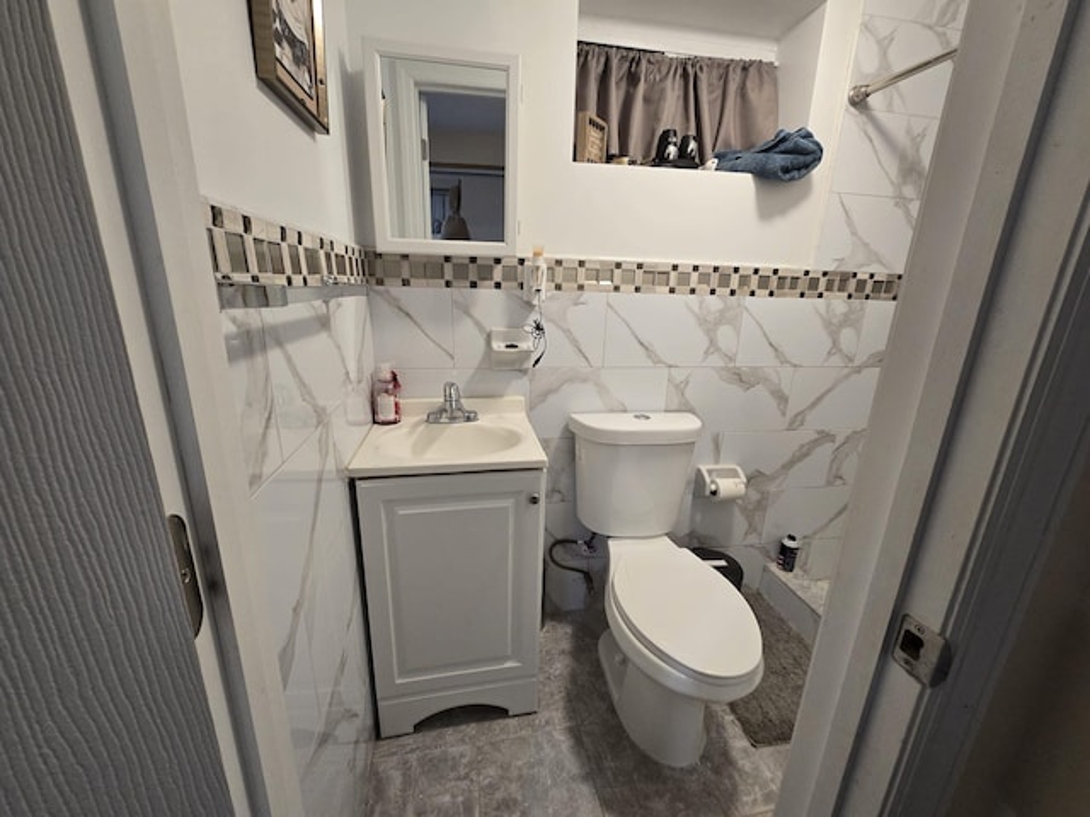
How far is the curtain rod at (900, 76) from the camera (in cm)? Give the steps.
Edges: (847, 101), (956, 47)
Actual span ≈ 38.1 cm
Span in pixels = sqrt((956 - 847)^2 + (101 - 47)^2) = 122 px
Focal length ≈ 440 px
Distance from the camera = focal length * actual span / span in pixels = 440 * 38.1 / 122 = 137.4 cm
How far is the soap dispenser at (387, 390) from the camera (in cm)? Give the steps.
Edges: (385, 364), (385, 425)
Actual span ≈ 20.2 cm
Span in pixels = 425 - 364 = 61 px
Distance from the camera = focal length * actual span / span in pixels = 440 * 20.2 / 61 = 145.7 cm
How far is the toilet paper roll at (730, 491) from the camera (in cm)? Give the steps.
Edges: (708, 490), (746, 489)
Actual span ≈ 14.6 cm
Span in pixels = sqrt((746 - 708)^2 + (490 - 489)^2) = 38 px
Distance from the camera = focal length * actual span / span in pixels = 440 * 14.6 / 38 = 169.1 cm
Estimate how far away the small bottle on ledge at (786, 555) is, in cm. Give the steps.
Edges: (792, 533), (784, 571)
Actual span ≈ 16.5 cm
Span in pixels = sqrt((792 - 784)^2 + (571 - 533)^2) = 39 px
Distance from the camera = focal length * actual span / span in pixels = 440 * 16.5 / 39 = 186.2 cm
